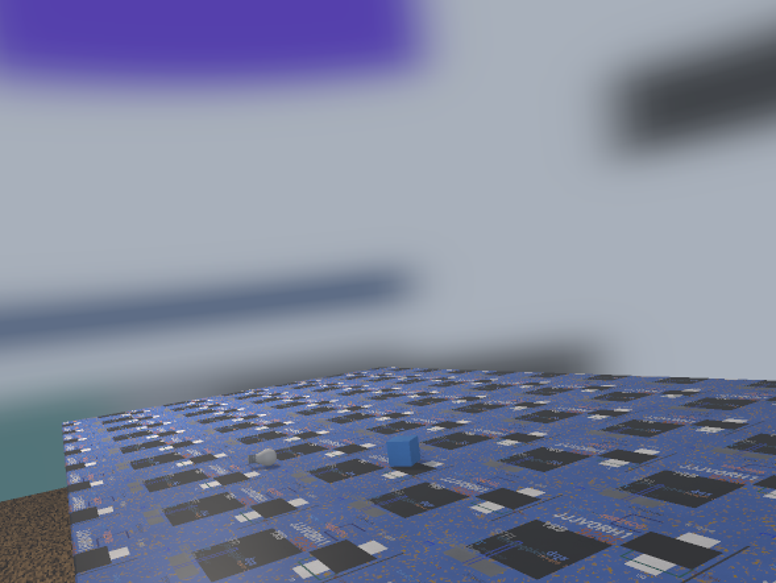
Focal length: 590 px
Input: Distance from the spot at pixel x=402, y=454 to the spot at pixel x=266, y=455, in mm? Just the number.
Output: 226
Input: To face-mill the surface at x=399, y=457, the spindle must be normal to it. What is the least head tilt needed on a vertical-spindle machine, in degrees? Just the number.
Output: 90
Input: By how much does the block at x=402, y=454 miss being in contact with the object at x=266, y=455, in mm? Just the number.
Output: 196
